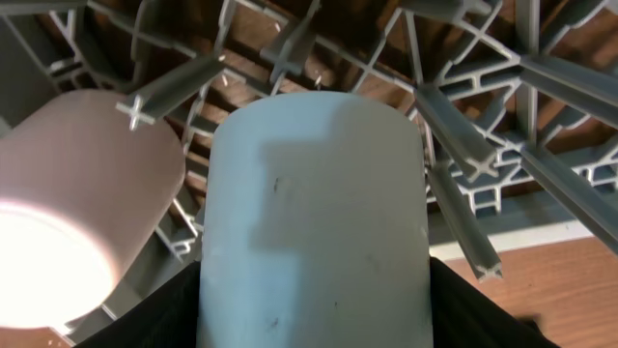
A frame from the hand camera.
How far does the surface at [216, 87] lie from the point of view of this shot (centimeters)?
19.4 centimeters
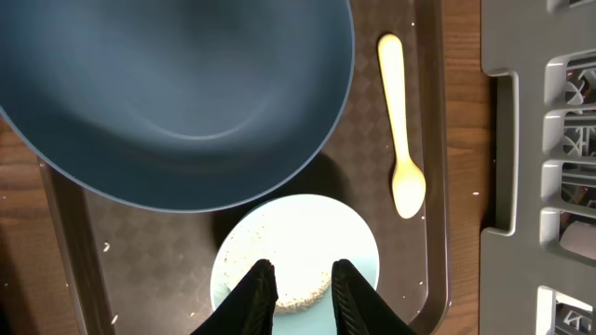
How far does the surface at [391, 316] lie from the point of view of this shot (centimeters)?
6.0 centimeters
